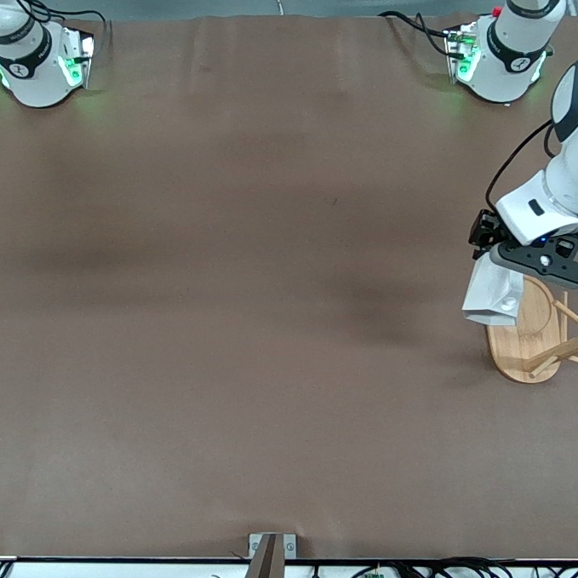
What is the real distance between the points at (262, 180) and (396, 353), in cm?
46.7
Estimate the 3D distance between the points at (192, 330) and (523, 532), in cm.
69.9
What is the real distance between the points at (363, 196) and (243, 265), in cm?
30.5
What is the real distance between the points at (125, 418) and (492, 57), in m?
1.07
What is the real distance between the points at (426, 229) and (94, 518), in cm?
85.3
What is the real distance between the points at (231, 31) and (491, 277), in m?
0.92
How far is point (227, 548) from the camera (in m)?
0.96
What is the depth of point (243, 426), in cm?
104.1
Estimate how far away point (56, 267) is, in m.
1.16
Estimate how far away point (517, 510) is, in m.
0.98
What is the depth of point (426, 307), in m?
1.11
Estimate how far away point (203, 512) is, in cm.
98.8
